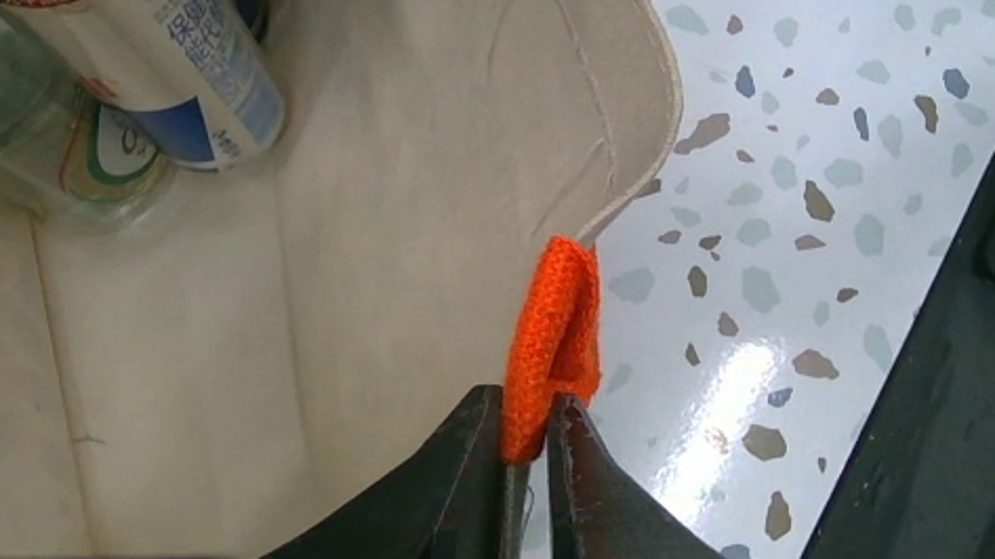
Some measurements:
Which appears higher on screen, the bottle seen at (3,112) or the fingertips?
The bottle seen at (3,112).
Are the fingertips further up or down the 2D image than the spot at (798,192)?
Down.
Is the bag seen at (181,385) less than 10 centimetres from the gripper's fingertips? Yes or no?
No.
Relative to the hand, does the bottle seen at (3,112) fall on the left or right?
Left.
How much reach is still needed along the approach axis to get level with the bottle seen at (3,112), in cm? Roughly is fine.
12 centimetres.
